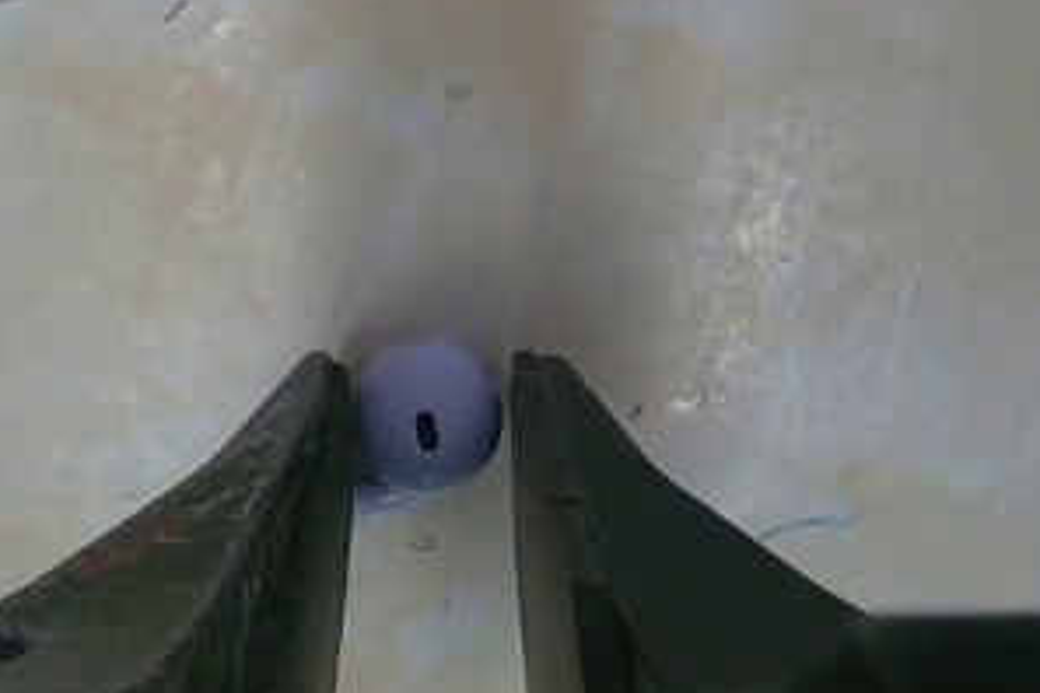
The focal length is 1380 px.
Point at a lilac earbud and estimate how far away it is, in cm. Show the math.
Pixel: (428, 414)
Edges: (428, 341), (428, 488)
Span in the image = 488 - 341 = 147 px
Real span: about 1.5 cm
Depth = focal length * real span / span in the image = 1380 * 1.5 / 147 = 14.1 cm
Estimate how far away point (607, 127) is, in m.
0.144
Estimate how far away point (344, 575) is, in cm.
14.9
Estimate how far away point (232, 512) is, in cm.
9.7
